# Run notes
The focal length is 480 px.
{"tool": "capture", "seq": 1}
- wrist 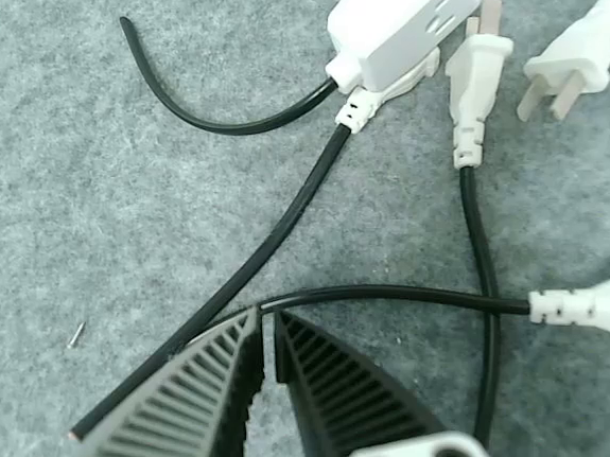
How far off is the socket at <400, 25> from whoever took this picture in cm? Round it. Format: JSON {"answer_cm": 13}
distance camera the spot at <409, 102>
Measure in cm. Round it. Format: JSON {"answer_cm": 17}
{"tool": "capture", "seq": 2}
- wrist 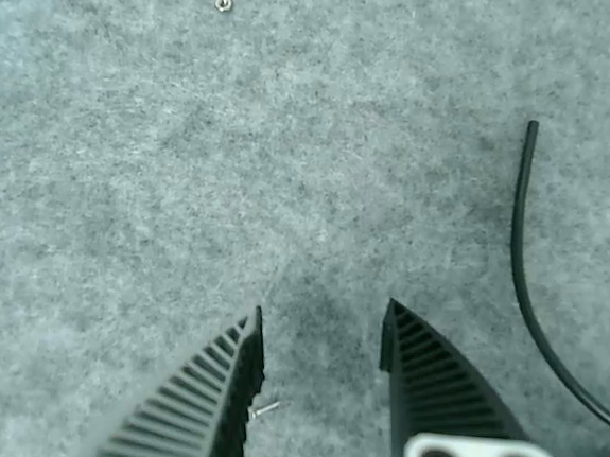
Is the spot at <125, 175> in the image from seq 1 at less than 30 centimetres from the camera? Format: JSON {"answer": true}
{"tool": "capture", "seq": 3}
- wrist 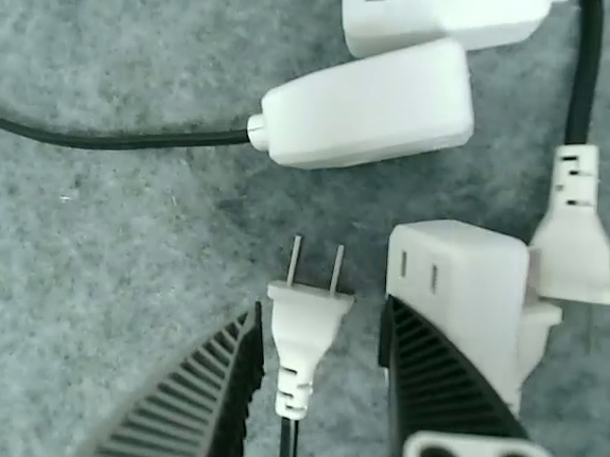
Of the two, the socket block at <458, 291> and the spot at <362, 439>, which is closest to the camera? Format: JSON {"answer": "socket block at <458, 291>"}
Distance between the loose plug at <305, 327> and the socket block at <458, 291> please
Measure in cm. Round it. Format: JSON {"answer_cm": 5}
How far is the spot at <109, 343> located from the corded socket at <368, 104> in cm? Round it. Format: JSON {"answer_cm": 12}
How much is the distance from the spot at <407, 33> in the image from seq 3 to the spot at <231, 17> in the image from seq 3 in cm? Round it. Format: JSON {"answer_cm": 6}
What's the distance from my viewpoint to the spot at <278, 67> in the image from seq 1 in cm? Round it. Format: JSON {"answer_cm": 18}
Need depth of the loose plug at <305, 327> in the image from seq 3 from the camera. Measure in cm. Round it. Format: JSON {"answer_cm": 13}
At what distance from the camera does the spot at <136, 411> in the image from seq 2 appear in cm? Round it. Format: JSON {"answer_cm": 9}
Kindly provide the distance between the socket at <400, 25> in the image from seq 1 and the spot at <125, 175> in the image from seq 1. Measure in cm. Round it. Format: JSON {"answer_cm": 11}
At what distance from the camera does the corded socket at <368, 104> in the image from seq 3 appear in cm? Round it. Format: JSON {"answer_cm": 11}
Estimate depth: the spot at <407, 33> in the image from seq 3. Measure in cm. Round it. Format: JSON {"answer_cm": 12}
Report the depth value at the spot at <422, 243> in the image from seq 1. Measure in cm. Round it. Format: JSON {"answer_cm": 15}
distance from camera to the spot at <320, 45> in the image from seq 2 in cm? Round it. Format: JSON {"answer_cm": 17}
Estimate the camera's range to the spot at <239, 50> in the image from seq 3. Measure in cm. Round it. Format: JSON {"answer_cm": 15}
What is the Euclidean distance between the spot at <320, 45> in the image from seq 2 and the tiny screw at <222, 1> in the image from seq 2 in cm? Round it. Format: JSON {"answer_cm": 4}
